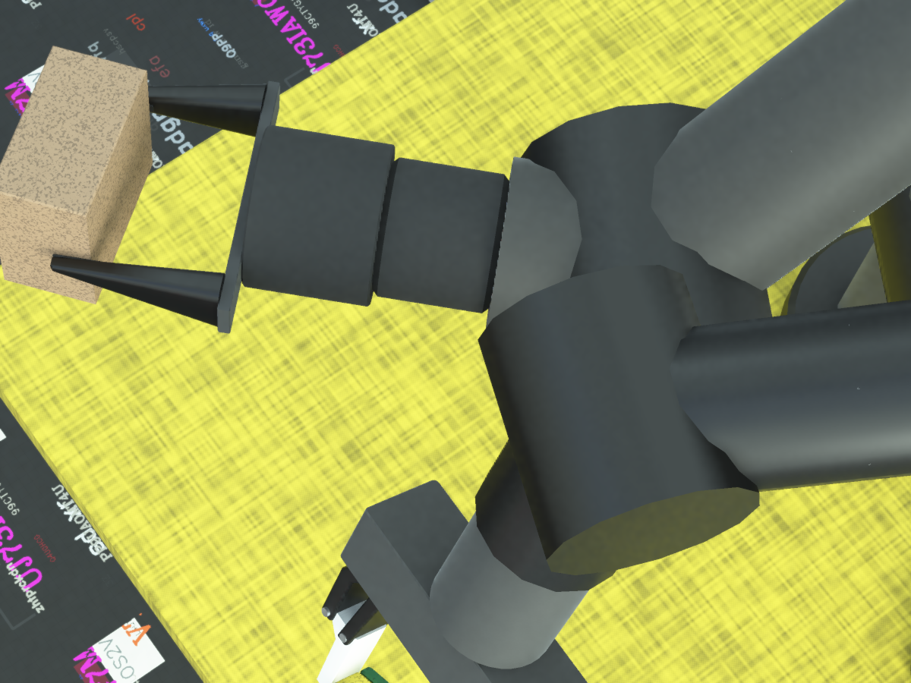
### Depth reading at the box at (74, 170), in millimeters? Just the number.
1032

### What distance is there between the box at (74, 170) and the point at (517, 212), in millimeters? Just the number.
202

### What distance separates the point at (498, 422) from the camera, in millimeters? Just the number.
1393

### Estimate how far the point at (63, 545) lies from the point at (469, 287) in the physical scene. Give it in millimeters. Just the number.
1321

### Is the separation between the point at (63, 545) and the camera under 5000 mm? Yes or no?
Yes

### How far is the point at (490, 191) from me, looking through this camera, in millimeters? Just the number.
1053

### Please verify whether the lens is less than 800 mm from the point at (849, 266). Yes or no?
No

### How much distance separates the camera from the point at (469, 287), in millimeters? Just the number.
1053

